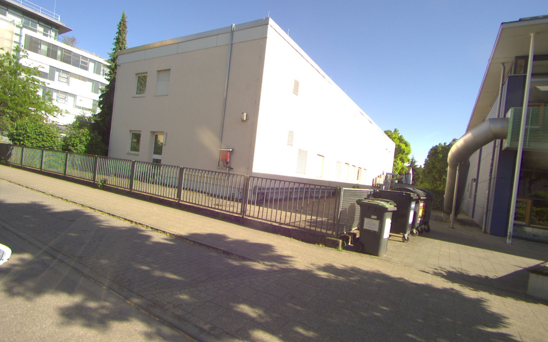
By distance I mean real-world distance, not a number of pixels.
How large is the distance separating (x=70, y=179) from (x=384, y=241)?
12811 mm

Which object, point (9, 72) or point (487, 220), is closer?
point (487, 220)

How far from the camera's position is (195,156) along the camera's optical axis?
50.0 ft

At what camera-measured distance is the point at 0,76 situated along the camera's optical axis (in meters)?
34.8

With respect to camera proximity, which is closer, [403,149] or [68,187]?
[68,187]

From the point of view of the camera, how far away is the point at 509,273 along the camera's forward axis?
18.3ft

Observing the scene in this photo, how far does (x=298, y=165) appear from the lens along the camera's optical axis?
1719 centimetres

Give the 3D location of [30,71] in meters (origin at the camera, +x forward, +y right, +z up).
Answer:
(35.77, -31.08, 13.13)

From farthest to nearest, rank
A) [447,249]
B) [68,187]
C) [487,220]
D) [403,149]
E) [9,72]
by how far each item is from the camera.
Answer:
[403,149] > [9,72] > [487,220] > [68,187] > [447,249]

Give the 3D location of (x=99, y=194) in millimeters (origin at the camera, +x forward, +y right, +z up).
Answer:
(9469, -5909, -520)

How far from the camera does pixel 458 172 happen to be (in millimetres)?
11600

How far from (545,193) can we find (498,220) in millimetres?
2136

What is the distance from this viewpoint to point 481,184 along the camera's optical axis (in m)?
15.6

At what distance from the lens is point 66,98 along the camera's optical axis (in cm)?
4624

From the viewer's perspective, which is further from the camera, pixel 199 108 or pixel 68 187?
pixel 199 108

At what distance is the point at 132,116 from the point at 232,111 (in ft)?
28.1

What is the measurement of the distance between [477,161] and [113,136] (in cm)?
2536

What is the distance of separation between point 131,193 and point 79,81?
164ft

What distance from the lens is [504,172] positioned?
10.8 meters

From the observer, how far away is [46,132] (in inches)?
660

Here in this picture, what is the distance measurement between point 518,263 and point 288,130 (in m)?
11.3

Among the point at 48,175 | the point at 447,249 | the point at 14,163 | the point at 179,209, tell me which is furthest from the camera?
the point at 14,163

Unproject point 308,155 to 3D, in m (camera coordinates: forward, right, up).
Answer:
(18.29, 2.17, 1.47)
